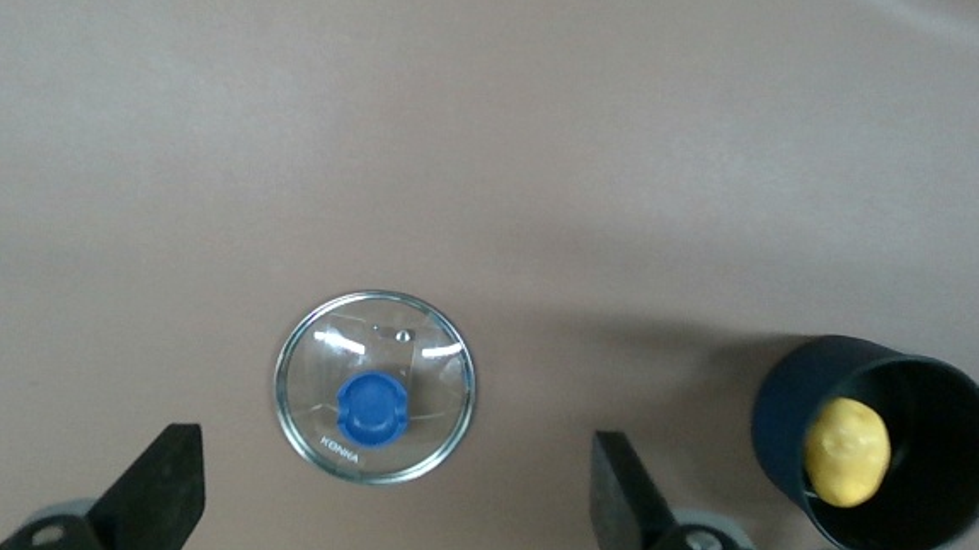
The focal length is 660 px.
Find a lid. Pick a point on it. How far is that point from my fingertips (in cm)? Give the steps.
Where the fingertips would meet: at (398, 468), depth ≈ 16.4 cm
Lid: at (375, 385), depth ≈ 52.6 cm
Forward = object depth - fingertip depth = 52.6 - 16.4 = 36.2 cm
Right of the fingertips ≈ -4.1 cm
Down from the fingertips ≈ 7.1 cm
Total distance = sqrt(forward^2 + right^2 + down^2) = sqrt(36.2^2 + (-4.1)^2 + 7.1^2) = 37.1 cm
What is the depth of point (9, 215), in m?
0.548
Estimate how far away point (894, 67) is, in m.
0.584
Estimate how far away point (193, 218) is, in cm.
55.7
